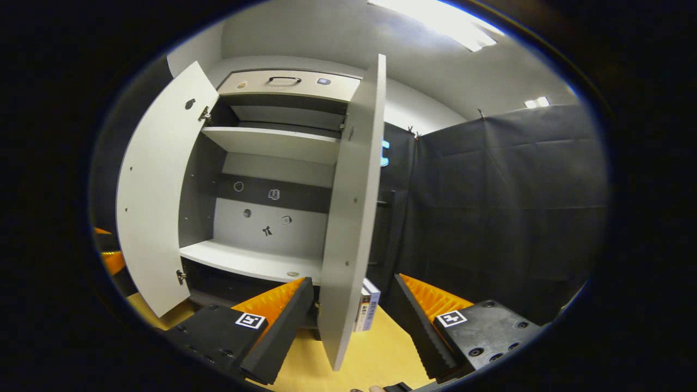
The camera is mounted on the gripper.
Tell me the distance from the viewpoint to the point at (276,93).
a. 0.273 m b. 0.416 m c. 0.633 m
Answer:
b
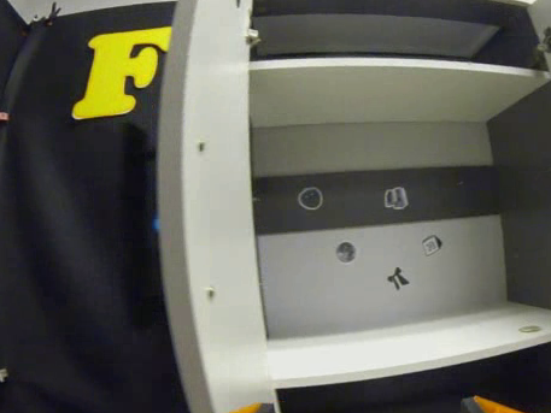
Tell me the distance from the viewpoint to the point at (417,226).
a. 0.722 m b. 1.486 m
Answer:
a
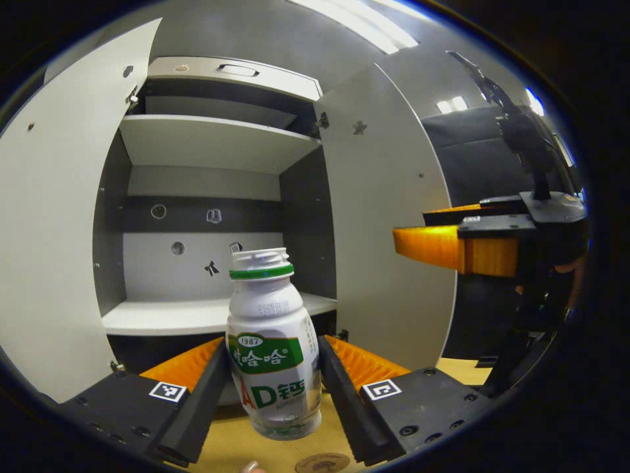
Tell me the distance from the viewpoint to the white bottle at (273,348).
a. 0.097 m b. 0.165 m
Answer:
a
